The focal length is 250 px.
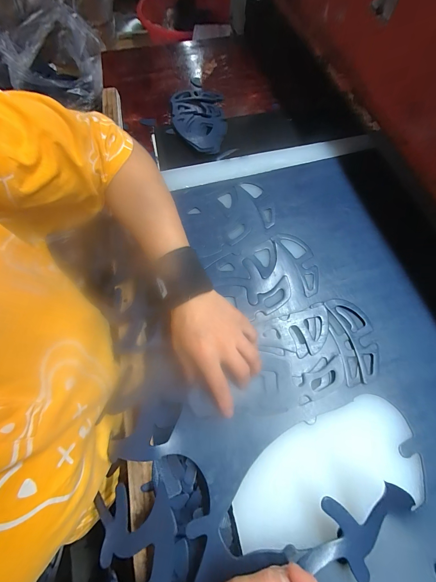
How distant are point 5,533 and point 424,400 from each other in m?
0.400

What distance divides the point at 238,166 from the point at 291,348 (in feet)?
1.104

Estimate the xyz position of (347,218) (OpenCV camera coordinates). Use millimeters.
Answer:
(211, -117, 395)

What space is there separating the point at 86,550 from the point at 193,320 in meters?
1.431

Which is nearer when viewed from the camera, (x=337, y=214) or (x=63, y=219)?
(x=63, y=219)

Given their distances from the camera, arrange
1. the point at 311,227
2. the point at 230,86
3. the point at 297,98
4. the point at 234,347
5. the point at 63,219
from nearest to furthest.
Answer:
the point at 234,347
the point at 63,219
the point at 311,227
the point at 297,98
the point at 230,86

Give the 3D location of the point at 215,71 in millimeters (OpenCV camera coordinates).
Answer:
(-3, -568, 638)

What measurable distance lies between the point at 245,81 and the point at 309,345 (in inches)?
26.59

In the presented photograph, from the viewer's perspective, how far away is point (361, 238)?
0.381m

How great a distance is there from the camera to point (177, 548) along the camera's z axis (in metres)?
0.261

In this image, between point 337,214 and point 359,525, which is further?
point 337,214

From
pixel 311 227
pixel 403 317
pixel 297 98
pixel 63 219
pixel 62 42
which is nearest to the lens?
pixel 63 219

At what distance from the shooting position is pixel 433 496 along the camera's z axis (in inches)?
9.86

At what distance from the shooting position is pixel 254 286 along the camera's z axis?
0.350 meters

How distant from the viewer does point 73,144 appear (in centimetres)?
22.3

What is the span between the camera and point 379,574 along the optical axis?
0.762 feet

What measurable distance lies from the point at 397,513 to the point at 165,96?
84.8 cm

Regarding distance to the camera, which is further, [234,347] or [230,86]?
[230,86]

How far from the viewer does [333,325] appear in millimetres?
325

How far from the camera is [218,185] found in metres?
0.431

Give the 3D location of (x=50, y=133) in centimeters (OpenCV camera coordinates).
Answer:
(-13.9, -13.3, 21.0)

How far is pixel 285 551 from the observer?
0.239 metres

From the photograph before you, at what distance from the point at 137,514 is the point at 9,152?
1.220 ft
